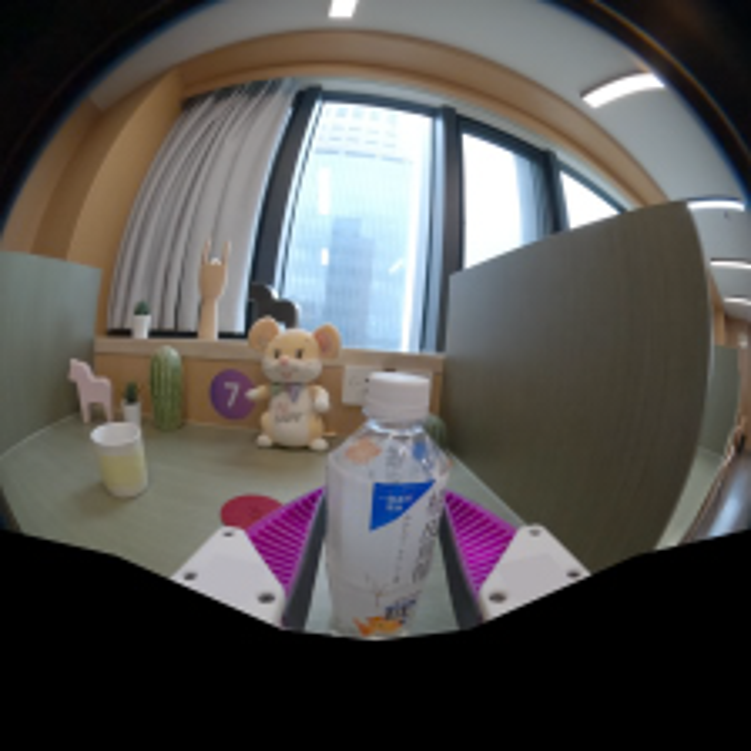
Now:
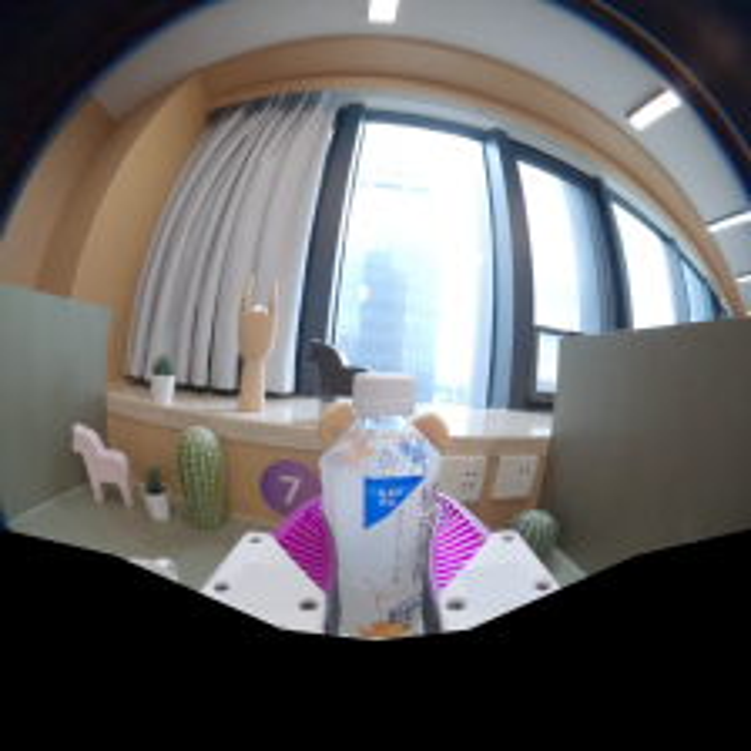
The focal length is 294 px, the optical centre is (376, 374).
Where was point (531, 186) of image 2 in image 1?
[474, 155]
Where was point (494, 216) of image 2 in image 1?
[434, 182]
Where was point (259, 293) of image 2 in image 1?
[216, 250]
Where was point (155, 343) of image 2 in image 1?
[134, 296]
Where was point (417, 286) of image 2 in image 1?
[356, 244]
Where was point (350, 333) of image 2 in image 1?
[296, 284]
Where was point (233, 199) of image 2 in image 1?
[199, 175]
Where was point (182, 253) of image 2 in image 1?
[157, 222]
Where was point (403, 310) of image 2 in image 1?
[344, 264]
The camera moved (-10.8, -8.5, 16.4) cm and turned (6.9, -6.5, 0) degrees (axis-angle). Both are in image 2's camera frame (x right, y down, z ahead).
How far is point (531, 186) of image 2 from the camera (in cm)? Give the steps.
Match in image 1: (474, 155)
Lens distortion: too large to triangulate
Depth by eye ≈ 111.7 cm
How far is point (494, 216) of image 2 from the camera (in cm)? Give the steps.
Match in image 1: (434, 182)
Lens distortion: too large to triangulate
Depth by eye ≈ 114.7 cm
